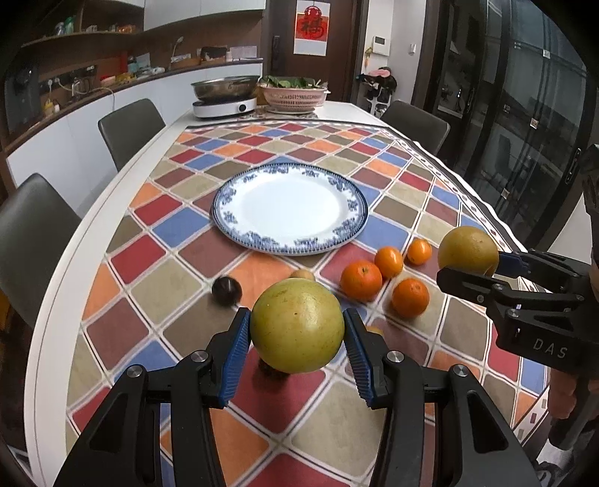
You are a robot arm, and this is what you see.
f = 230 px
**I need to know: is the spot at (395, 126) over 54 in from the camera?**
no

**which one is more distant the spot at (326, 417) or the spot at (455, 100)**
the spot at (455, 100)

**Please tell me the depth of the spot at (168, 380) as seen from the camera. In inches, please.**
2.5 in

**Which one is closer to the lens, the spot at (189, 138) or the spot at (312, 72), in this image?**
the spot at (189, 138)

